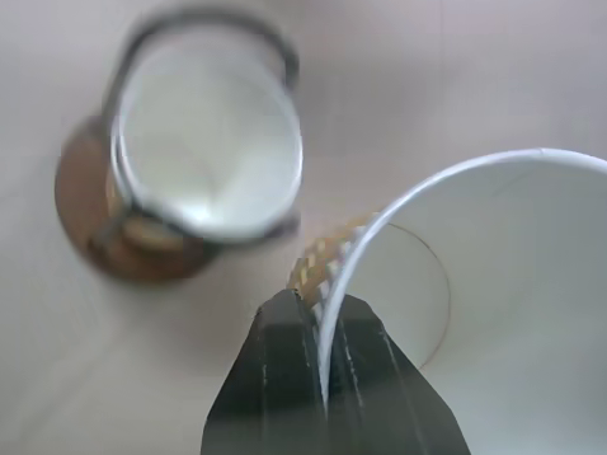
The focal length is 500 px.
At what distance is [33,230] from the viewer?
0.249m

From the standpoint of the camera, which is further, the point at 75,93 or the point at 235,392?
the point at 75,93

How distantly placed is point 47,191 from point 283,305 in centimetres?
22.2

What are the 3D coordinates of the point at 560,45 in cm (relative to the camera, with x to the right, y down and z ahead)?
(24.7, -17.5, 51.5)

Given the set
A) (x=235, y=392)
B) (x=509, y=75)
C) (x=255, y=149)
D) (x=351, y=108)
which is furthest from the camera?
(x=509, y=75)

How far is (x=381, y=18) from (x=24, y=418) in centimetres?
36.4

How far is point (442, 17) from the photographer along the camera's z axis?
0.437 metres

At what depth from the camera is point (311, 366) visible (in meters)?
0.065

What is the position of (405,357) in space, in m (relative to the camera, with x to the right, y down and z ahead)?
(0.014, 0.018, 0.068)

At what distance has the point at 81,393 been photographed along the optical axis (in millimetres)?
248

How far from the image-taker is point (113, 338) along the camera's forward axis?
0.260 metres

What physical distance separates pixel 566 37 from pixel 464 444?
21.89 inches

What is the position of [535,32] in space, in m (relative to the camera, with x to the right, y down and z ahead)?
(0.215, -0.182, 0.497)

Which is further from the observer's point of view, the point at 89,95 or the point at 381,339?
the point at 89,95

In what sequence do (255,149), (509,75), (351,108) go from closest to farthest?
(255,149) → (351,108) → (509,75)

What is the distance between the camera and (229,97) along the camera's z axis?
22.6 cm

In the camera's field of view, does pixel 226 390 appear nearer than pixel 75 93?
Yes

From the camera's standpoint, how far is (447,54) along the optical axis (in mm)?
433

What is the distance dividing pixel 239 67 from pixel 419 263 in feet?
0.409

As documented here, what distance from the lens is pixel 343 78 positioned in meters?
0.367

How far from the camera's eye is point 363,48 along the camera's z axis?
0.383m

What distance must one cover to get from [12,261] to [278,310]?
0.720 feet
